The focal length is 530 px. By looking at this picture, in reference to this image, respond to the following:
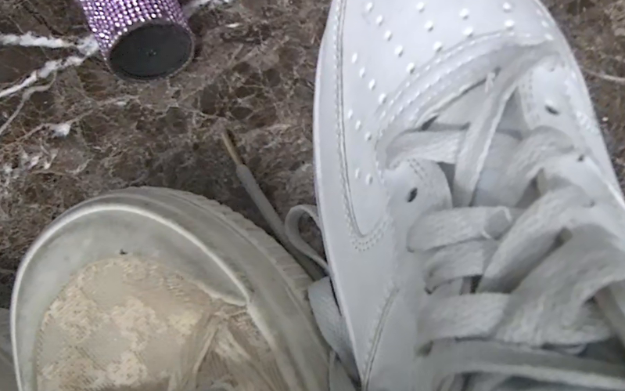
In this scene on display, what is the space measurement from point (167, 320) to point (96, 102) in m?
0.132

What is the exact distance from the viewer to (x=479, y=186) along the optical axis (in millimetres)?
115

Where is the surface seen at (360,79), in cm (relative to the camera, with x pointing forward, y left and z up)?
(16.0, -1.6, 3.2)

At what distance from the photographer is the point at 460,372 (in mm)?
84

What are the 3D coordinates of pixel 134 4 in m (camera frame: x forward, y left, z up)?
(0.235, 0.067, 0.071)

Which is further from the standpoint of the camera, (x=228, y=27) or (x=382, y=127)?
(x=228, y=27)

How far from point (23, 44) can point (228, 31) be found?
114 millimetres

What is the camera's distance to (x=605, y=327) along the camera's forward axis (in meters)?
0.078

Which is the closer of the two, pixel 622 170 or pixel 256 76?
pixel 622 170

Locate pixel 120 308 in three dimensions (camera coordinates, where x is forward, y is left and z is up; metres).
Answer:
(0.188, 0.060, -0.035)

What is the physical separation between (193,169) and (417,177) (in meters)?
0.137

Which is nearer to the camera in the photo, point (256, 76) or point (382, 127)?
point (382, 127)

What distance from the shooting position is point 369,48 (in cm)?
16.1

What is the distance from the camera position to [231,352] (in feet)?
0.558

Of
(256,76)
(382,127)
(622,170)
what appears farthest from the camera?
(256,76)

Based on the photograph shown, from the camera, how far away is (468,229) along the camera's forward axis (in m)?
0.106

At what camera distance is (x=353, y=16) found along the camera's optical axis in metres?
0.168

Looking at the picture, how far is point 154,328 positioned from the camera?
0.183 meters

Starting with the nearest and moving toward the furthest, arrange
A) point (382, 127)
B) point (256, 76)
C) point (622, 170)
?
point (382, 127) < point (622, 170) < point (256, 76)

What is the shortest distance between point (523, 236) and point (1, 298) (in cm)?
25.0

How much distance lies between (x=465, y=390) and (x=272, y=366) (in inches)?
3.51

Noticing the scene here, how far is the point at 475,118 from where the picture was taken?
12.4 cm

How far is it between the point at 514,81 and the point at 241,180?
135 mm
